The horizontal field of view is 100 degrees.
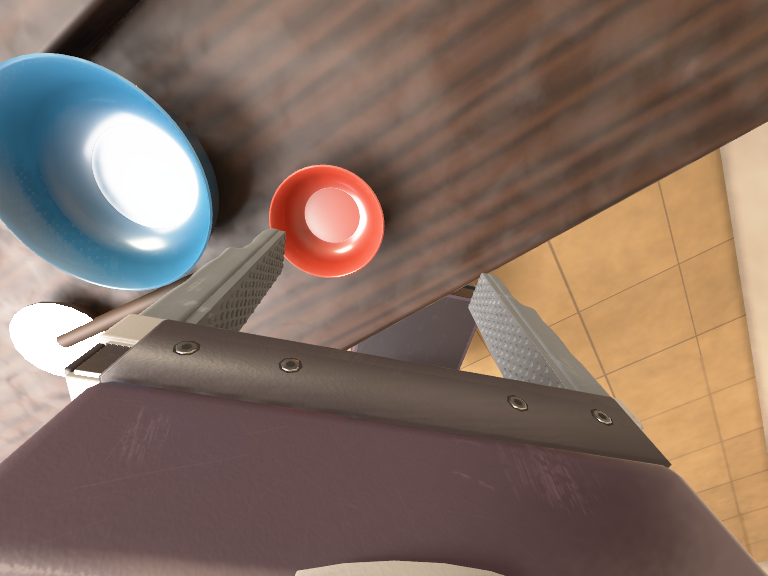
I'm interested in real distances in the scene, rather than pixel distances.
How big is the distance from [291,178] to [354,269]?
8.9cm

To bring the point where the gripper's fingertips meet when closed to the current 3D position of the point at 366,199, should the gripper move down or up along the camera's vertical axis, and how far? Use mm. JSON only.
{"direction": "up", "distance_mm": 68}

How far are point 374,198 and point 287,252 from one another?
0.291 ft

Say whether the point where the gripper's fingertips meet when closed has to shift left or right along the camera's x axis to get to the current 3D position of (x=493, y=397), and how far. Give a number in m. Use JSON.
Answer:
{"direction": "right", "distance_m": 0.025}

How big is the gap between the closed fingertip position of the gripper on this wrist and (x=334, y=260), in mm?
126

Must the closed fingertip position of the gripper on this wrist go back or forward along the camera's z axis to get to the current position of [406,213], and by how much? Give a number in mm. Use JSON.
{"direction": "forward", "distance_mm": 118}

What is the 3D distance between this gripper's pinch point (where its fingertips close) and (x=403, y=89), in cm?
16.8

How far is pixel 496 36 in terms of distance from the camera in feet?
0.806

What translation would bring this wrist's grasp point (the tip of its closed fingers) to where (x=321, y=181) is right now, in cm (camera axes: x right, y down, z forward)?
(-5.3, -8.2, 9.4)

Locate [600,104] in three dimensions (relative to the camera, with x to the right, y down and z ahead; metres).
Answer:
(0.178, -0.151, 0.267)

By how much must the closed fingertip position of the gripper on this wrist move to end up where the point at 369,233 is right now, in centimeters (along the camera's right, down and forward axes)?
(-1.2, -4.0, 11.0)

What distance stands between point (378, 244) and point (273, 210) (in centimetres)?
8.9

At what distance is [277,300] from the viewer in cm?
34.1

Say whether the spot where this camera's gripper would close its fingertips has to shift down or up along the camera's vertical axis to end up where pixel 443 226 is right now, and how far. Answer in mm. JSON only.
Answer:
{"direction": "up", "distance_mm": 49}

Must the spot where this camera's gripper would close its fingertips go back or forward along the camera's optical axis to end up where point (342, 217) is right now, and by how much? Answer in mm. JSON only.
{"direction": "forward", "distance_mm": 111}

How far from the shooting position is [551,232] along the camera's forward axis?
1.028 ft

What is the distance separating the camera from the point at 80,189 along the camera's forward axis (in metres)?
0.276

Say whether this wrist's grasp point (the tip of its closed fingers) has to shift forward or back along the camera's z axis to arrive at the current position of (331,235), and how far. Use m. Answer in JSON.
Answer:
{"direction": "forward", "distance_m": 0.118}

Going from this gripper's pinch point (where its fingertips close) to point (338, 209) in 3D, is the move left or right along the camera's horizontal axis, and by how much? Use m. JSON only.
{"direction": "left", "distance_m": 0.040}

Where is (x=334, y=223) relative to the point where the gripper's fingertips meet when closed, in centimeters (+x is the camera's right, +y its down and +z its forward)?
(-4.5, -5.0, 11.4)
